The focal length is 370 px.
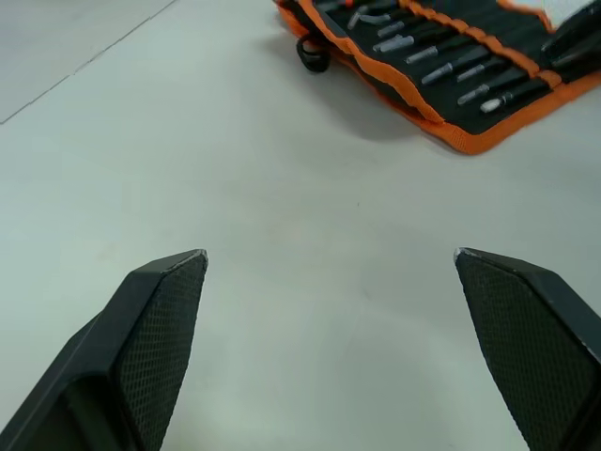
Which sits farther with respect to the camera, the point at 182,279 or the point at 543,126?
the point at 543,126

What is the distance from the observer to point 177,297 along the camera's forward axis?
0.08 meters

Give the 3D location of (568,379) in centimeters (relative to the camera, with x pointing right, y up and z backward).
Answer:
(4.4, -2.5, -6.0)

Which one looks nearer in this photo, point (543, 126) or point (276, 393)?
point (276, 393)

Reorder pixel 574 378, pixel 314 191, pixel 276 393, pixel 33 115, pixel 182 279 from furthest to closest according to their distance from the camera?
pixel 33 115
pixel 314 191
pixel 276 393
pixel 182 279
pixel 574 378

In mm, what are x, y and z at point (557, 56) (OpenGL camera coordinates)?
(170, 111, -241)

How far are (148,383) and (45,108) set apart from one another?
233 mm

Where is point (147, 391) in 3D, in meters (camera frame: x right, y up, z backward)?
(-0.027, -0.029, -0.065)

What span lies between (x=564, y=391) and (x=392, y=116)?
0.17 meters

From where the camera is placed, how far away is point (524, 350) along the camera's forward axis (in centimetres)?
7.1

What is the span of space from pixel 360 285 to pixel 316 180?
6.1 centimetres

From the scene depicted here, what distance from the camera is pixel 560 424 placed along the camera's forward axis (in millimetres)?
62

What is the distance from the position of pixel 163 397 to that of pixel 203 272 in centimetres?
3.7

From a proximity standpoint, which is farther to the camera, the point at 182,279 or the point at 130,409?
the point at 182,279

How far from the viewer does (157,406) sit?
0.225 ft

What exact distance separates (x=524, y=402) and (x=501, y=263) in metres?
0.03

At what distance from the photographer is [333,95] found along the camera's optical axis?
22.4 centimetres

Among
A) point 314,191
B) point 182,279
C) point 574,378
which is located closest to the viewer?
point 574,378

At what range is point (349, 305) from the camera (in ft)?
0.46

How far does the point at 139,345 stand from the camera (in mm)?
62

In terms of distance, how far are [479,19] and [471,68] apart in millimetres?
69

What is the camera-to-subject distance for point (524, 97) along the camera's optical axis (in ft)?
0.74

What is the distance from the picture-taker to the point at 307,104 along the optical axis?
0.720 feet
